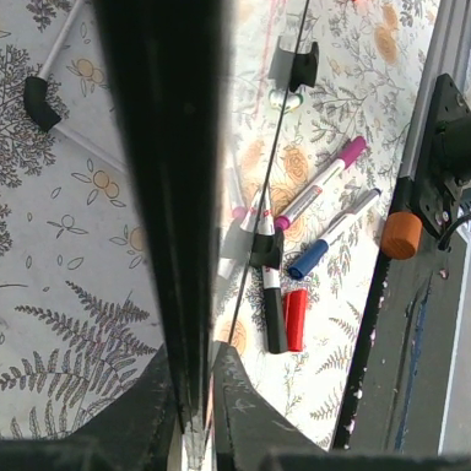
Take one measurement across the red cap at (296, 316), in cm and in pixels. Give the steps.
True size ~ 3.9 cm
Edge pixels: (296, 291), (296, 351)
Size in pixels = 351 - 291 = 60 px
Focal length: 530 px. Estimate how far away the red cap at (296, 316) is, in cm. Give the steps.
Depth = focal length * true size / size in pixels = 530 * 3.9 / 60 = 34.5 cm
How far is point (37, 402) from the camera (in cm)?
23.5
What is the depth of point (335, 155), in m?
0.422
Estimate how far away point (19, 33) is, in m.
0.256
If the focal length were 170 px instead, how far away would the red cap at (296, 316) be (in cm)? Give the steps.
Depth = focal length * true size / size in pixels = 170 * 3.9 / 60 = 11.1 cm
